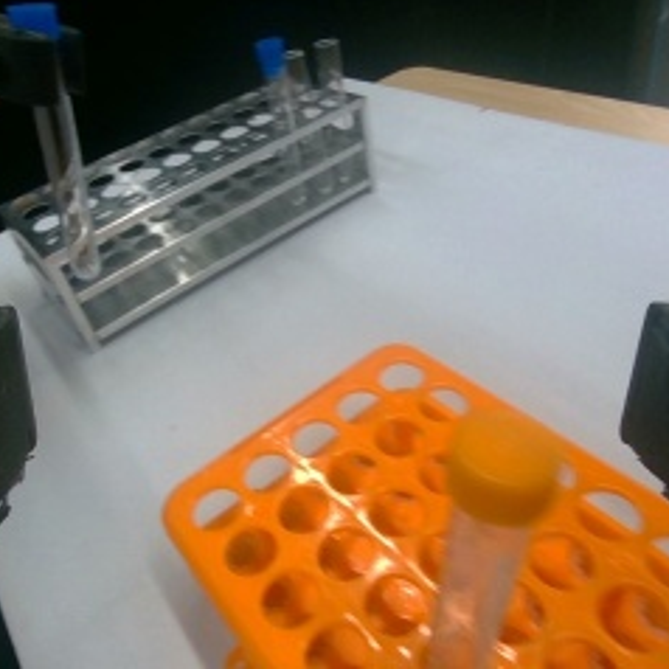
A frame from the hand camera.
- I'm wondering whether the orange cap @ (504, 451) is less wide than 4 cm. Return a boolean.
- true
